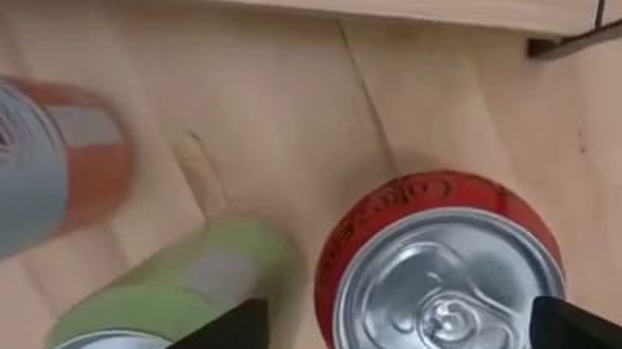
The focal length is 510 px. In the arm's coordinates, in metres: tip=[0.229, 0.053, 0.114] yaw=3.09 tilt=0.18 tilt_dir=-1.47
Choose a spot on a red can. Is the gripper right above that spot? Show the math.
Red can: at (443, 307)
Spot straight below the gripper: (402, 295)
Gap right in the image ≈ 0.010 m
Gap up in the image ≈ -0.003 m
Image right, in the arm's axes = (cos(yaw), sin(yaw)) = (cos(3.09), sin(3.09)) = (-0.999, 0.052)
Image up, in the arm's axes = (-sin(yaw), cos(yaw)) = (-0.052, -0.999)
Move = gap right * image right + gap up * image up = 0.010 * (-0.999, 0.052) + (-0.003) * (-0.052, -0.999) = (-0.010, 0.004) m
Goal = tip + move = (0.229, 0.053) + (-0.010, 0.004) = (0.219, 0.057) m
Length of the move = sqrt((-0.010)^2 + 0.004^2) = 0.011 m
Lined up (within 0.02 m)? 0.011 < 0.02, so yes
